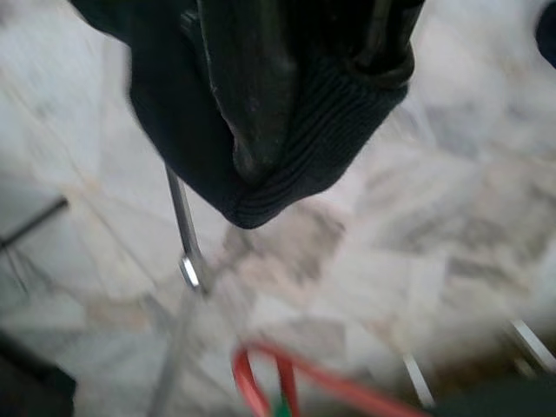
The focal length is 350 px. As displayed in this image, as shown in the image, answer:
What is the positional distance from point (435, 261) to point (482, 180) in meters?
0.246

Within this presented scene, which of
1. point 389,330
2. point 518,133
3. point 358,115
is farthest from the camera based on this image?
point 389,330

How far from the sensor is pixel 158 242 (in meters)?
0.862

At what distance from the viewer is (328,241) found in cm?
87.6

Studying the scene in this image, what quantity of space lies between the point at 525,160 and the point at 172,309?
3.234ft

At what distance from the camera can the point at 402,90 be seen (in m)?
0.068

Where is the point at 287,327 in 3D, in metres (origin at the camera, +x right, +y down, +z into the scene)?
(0.025, 0.353, 1.034)

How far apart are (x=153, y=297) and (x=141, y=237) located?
0.199m

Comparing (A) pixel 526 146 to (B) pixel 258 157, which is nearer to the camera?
(B) pixel 258 157

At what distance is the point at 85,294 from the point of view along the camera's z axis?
0.930 metres

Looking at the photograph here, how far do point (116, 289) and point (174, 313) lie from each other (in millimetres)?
170

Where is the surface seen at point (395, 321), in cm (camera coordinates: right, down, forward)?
(36.0, 34.5, 105.4)

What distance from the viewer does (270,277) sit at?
92.6cm

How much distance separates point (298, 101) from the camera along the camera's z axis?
0.201 feet

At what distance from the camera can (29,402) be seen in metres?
0.904

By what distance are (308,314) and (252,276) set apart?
220 mm

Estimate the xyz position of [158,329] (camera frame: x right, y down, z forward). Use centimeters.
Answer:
(-35.7, 35.5, 101.2)

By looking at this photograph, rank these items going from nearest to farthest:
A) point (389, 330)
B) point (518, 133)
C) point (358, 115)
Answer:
point (358, 115) → point (518, 133) → point (389, 330)

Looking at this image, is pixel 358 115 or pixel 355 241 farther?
pixel 355 241

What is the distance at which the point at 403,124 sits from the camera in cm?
72.6

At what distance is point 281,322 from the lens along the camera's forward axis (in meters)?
1.021

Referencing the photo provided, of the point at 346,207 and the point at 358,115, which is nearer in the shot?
the point at 358,115

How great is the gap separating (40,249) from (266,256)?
566 millimetres
